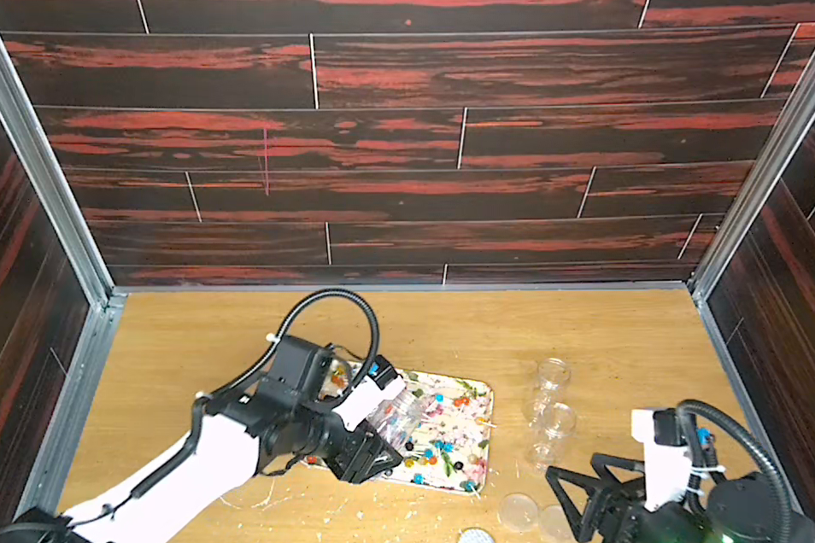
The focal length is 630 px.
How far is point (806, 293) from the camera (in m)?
0.951
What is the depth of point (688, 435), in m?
0.525
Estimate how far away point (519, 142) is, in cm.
98.9
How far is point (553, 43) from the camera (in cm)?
87.5
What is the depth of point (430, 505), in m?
0.949
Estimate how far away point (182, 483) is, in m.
0.519
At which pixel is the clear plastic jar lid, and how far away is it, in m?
(517, 511), 0.934 m
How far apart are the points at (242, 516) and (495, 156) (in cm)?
69.0
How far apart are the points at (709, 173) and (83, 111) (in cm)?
101.9
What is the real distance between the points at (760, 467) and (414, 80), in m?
0.709
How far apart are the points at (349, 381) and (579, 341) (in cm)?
58.2
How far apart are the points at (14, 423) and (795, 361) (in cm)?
122.5
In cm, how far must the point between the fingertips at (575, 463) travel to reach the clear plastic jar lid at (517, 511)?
29.4
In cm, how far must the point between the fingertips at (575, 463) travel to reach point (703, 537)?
18.0
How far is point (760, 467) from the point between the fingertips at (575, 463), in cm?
25.7
